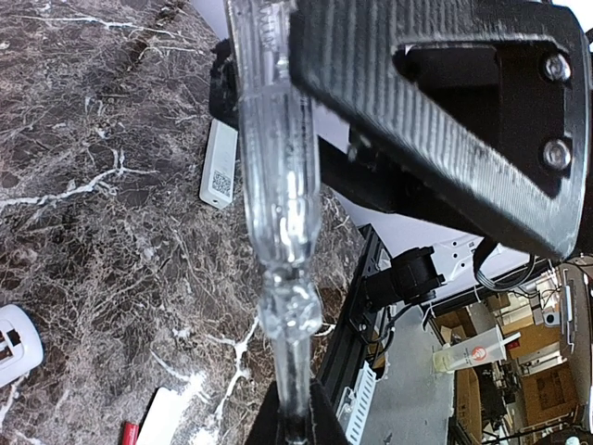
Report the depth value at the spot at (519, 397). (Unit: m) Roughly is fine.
~3.05m
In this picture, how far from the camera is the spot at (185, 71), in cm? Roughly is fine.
~44cm
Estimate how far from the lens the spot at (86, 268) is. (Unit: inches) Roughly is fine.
~9in
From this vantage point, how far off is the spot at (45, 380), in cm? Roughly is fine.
~16cm
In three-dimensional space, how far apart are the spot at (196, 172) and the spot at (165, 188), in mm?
~57mm
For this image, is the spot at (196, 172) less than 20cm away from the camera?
no
